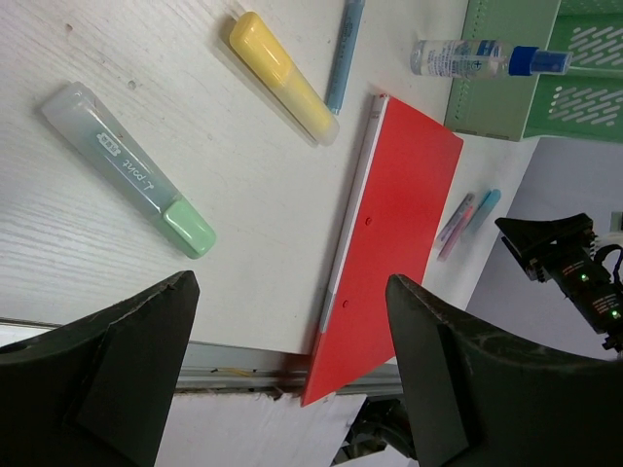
Input: To get rid of the red folder with a single half-width crop, which side should I cut away, left or right?
Output: Right.
Input: Would turning the camera right swing it toward or away from the red folder?
Output: Toward.
